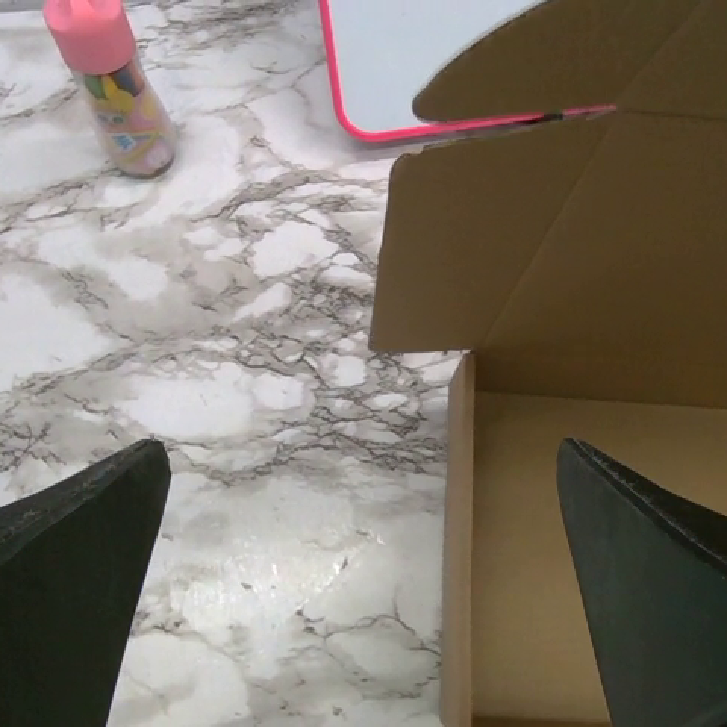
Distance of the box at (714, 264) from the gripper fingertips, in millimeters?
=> 163 mm
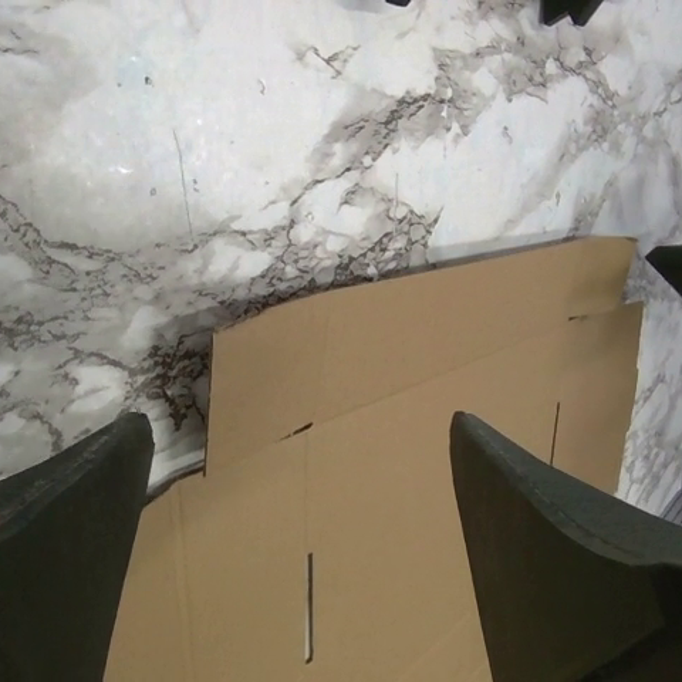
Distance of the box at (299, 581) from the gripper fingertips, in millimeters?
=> 150 mm
